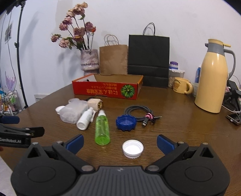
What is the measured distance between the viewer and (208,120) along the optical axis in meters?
0.32

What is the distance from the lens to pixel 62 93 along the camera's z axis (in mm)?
581

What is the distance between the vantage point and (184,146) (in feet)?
0.25

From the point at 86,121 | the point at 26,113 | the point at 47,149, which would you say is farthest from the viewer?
the point at 26,113

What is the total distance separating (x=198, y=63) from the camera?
641 mm

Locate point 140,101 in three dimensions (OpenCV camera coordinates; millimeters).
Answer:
(81, -33, 472)

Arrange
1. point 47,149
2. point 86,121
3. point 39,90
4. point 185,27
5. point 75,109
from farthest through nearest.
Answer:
point 39,90
point 185,27
point 75,109
point 86,121
point 47,149

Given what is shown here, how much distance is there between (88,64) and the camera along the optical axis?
70.9 cm

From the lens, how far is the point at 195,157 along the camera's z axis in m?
0.06

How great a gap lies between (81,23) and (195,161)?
3.376ft

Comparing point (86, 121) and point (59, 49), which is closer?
point (86, 121)

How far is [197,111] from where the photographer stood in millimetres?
384

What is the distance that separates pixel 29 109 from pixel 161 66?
771mm

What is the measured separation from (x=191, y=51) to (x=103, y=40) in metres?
0.66

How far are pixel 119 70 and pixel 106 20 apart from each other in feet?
1.39

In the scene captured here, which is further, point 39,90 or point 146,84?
point 39,90

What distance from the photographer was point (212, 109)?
357 millimetres

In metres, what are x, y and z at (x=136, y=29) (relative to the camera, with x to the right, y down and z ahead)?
(0.106, -0.557, 0.645)

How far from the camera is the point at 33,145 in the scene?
67mm

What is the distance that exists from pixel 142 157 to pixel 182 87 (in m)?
0.52

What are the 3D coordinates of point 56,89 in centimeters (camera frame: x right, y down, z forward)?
(-67.0, -20.7, 101.4)

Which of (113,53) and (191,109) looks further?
(113,53)

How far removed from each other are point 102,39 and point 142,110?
660mm
